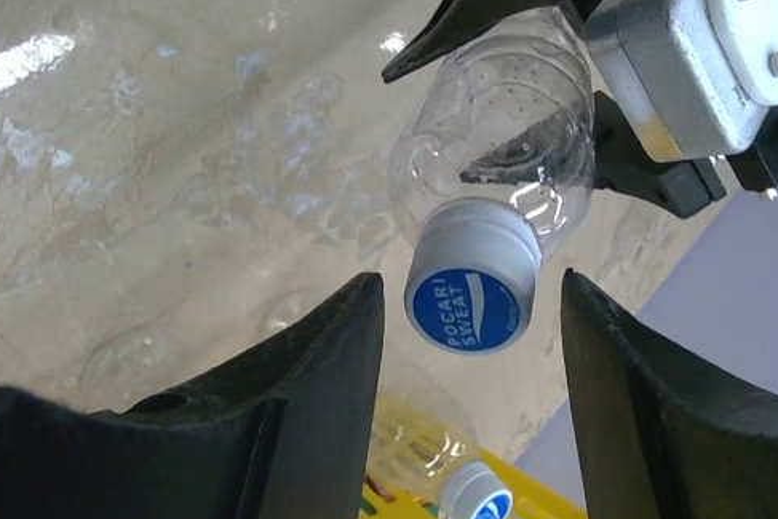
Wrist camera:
sensor-to-labelled bottle seen at [492, 162] distance - 17 cm
range the bottle cap seen at [472, 280] to the labelled bottle seen at [492, 162] - 4 cm
estimated width of the bottle cap seen at [472, 280] - 3 cm
distance from camera to the bottle cap seen at [472, 280] - 14 cm
